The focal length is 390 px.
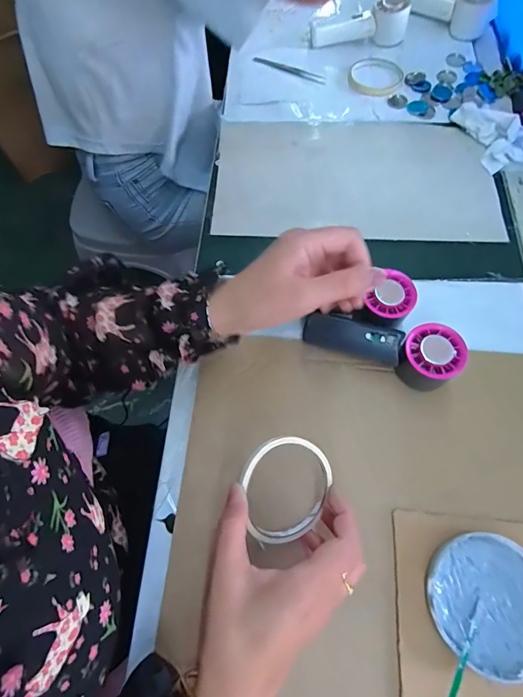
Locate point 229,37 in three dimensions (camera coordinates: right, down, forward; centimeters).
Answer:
(-4.3, -41.7, 51.0)

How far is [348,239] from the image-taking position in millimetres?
305

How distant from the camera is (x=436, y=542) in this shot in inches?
14.05

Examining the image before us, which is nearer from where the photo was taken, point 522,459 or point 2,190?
point 522,459

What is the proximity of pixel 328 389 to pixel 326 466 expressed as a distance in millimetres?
101

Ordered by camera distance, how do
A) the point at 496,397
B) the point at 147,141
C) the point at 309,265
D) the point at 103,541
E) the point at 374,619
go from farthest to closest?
the point at 147,141, the point at 496,397, the point at 374,619, the point at 309,265, the point at 103,541

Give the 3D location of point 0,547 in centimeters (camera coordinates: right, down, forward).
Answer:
(-11.8, 8.9, 18.0)

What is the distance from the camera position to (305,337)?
0.427 m

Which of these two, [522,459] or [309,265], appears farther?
[522,459]

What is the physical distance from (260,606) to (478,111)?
2.193 feet

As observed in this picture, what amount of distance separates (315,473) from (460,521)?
0.455 feet

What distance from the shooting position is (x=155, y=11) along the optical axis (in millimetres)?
460

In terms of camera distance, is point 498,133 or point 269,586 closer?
point 269,586

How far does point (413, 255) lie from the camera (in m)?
0.484

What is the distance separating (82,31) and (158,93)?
0.356 feet

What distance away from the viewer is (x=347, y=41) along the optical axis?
64.3 cm

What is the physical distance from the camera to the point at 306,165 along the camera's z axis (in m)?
0.555

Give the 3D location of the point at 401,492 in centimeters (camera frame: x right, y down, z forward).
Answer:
(13.4, 13.7, 37.7)

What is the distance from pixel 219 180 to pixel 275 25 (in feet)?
1.152

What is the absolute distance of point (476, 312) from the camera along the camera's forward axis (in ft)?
1.480

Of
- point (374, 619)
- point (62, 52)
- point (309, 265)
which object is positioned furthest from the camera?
point (62, 52)

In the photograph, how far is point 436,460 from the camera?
15.30 inches

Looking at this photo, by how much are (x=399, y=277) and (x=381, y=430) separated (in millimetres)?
160
